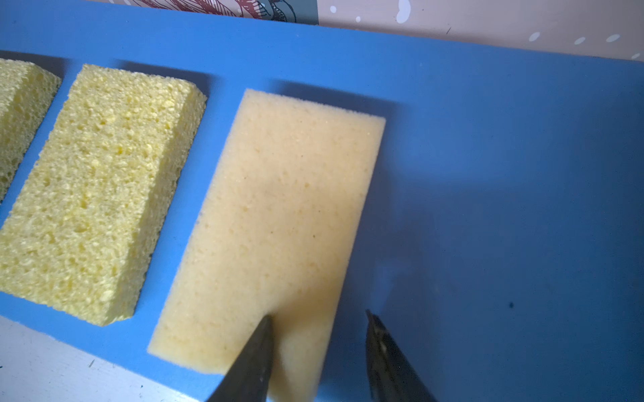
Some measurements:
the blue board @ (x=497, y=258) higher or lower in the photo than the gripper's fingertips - higher
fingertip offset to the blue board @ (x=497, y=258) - 8 centimeters to the right / 2 centimeters up / 2 centimeters forward
